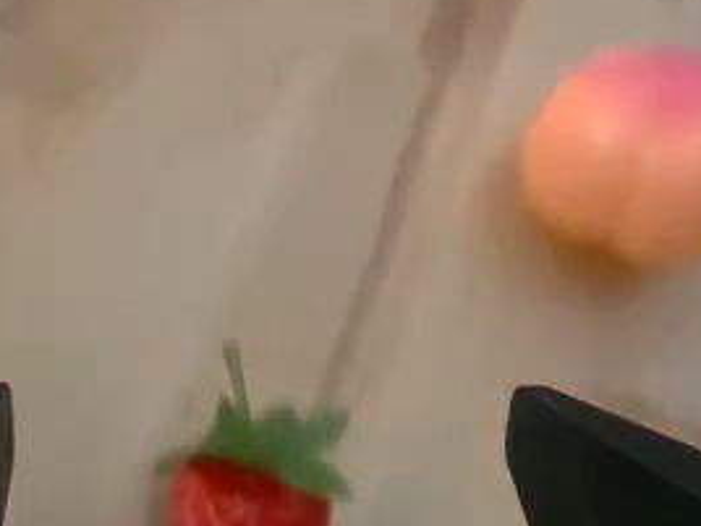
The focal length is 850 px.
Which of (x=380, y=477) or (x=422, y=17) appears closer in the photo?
(x=380, y=477)

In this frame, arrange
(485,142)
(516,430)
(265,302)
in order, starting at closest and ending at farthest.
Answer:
(516,430) < (265,302) < (485,142)

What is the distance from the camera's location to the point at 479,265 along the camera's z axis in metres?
0.252

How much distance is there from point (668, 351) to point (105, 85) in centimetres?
17.7

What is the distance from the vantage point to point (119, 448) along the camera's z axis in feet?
0.658

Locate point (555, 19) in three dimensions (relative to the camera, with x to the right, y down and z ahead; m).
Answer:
(0.066, -0.080, 0.298)

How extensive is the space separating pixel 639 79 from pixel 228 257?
0.114m

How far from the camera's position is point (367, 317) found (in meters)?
0.235

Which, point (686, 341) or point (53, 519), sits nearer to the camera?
point (53, 519)

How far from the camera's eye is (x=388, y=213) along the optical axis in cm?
25.0

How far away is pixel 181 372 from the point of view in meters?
0.213

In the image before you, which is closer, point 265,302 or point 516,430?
point 516,430

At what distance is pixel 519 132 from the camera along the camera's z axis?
27.5 centimetres

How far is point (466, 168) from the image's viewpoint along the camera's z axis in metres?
0.263

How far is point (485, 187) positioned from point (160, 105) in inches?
3.88

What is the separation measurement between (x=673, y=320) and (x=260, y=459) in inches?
5.19

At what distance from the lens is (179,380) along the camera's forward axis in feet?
0.695

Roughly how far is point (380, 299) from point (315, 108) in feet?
0.203

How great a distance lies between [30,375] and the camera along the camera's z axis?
7.90 inches

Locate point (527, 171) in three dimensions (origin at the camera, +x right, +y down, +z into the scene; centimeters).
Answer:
(4.6, -2.4, 24.0)

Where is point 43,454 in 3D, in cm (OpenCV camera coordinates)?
(-7.4, 4.6, 19.5)

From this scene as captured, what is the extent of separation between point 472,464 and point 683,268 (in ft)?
0.308

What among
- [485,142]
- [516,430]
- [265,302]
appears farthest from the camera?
[485,142]
